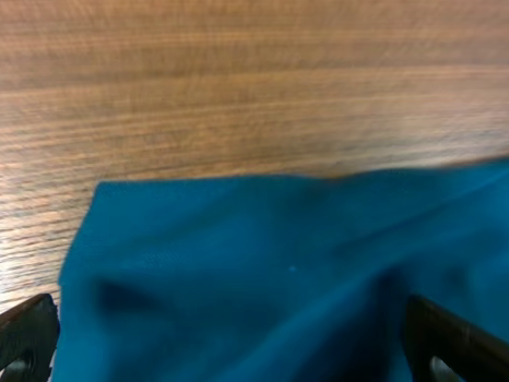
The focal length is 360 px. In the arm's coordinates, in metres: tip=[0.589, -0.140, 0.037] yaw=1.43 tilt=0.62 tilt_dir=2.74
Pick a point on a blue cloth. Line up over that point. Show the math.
Blue cloth: pixel (239, 278)
Where the gripper would land: (208, 287)
Error right in the image ≈ 0.012 m
Error up in the image ≈ 0.004 m
Image right, in the arm's axes = (cos(yaw), sin(yaw)) = (cos(1.43), sin(1.43)) = (0.140, 0.990)
Image up, in the arm's axes = (-sin(yaw), cos(yaw)) = (-0.990, 0.140)
Move = error right × image right + error up × image up = 0.012 × (0.140, 0.990) + 0.004 × (-0.990, 0.140) = (-0.002, 0.012) m
Target = tip + move = (0.589, -0.140) + (-0.002, 0.012) = (0.587, -0.128) m
Length of the move = √((-0.002)² + 0.012²) = 0.012 m
Already lined up (within 0.02 m)? 0.012 < 0.02, so yes
